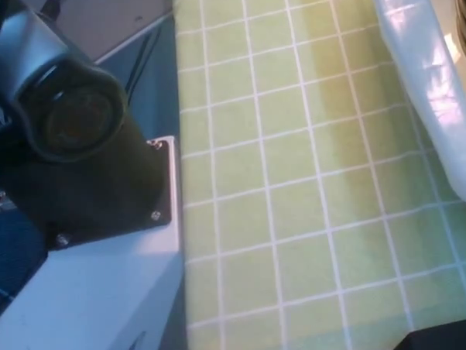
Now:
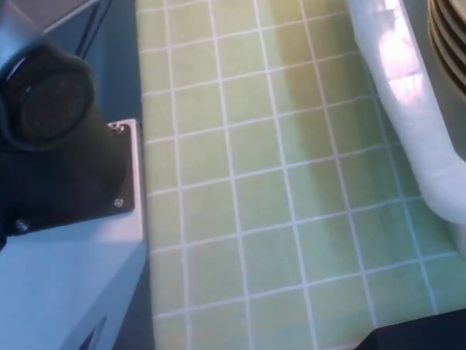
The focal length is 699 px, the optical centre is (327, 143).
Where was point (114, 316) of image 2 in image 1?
[153, 331]
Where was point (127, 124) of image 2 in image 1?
[165, 140]
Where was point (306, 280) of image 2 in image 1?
[341, 287]
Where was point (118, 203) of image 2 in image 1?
[155, 216]
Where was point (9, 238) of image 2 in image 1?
[50, 253]
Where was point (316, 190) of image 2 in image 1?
[351, 197]
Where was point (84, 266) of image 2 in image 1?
[122, 279]
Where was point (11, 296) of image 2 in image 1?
[52, 311]
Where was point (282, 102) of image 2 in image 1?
[316, 113]
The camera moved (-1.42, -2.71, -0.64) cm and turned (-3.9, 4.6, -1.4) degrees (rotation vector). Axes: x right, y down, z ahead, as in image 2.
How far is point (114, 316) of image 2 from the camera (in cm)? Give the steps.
Same point in image 1: (153, 331)
Lens distortion: small
Without the rotation = (153, 331) rotated by (3.9, -4.6, 1.4) degrees = (91, 280)
Parallax in y = 280 - 316 = -36 px
Pixels from centre = 280 - 143 = 137 px
Depth = (focal length * move down - pixels from centre * move ahead) / parallax = (699 * (-2.71) - 137 * (-0.64)) / (-36) = (-1894.29 - (-87.68)) / (-36) = -1806.61 / (-36) = 50.2 cm
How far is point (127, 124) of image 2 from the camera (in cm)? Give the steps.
Same point in image 1: (165, 140)
Lens distortion: small
Without the rotation = (165, 140) rotated by (3.9, -4.6, 1.4) degrees = (105, 87)
Parallax in y = 87 - 124 = -37 px
Pixels from centre = 87 - 143 = -56 px
Depth = (focal length * move down - pixels from centre * move ahead) / parallax = (699 * (-2.71) - (-56) * (-0.64)) / (-37) = (-1894.29 - 35.84) / (-37) = -1930.13 / (-37) = 52.2 cm
